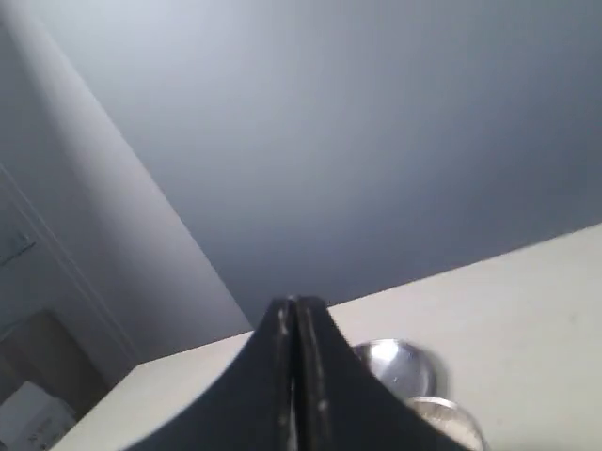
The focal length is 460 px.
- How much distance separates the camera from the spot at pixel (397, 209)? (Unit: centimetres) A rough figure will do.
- 93cm
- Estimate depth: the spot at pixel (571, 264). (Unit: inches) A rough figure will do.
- 22in
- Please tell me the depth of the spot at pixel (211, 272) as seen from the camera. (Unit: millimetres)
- 1203mm
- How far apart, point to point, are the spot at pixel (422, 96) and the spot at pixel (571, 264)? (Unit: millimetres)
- 392mm
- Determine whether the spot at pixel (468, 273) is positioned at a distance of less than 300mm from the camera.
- nope
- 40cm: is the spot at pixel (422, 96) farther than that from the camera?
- yep
